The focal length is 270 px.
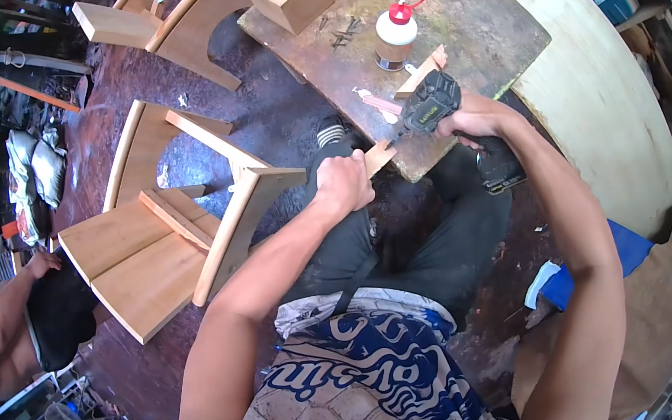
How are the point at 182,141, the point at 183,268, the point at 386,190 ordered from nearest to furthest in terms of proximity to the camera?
1. the point at 183,268
2. the point at 386,190
3. the point at 182,141

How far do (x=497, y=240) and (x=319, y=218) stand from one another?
408 mm

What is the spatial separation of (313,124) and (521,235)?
1072mm

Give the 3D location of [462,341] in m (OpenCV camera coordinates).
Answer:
(0.646, 0.668, 1.122)

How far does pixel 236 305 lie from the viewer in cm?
31.5

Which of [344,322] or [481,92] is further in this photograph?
[481,92]

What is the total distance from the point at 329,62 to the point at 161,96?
4.034 feet

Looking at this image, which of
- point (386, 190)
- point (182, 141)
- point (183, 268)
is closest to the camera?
point (183, 268)

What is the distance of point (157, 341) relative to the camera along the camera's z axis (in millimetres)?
1468

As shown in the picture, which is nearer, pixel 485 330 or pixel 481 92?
pixel 481 92

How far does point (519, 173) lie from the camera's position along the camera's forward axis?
0.339 meters

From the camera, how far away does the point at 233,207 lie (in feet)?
1.734

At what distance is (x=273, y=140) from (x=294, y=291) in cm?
76.0

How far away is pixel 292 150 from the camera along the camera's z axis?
3.574 feet

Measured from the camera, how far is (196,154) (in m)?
1.161

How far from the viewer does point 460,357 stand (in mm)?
1135

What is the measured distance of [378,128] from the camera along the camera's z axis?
0.524 m

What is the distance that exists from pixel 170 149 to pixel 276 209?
706 mm

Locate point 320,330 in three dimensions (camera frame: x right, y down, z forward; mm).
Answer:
(-24, 197, 406)

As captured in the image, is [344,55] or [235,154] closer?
[344,55]

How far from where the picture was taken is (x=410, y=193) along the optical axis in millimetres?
1040

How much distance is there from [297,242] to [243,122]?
3.049 feet

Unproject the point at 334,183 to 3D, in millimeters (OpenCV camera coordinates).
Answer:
(-3, -40, 404)
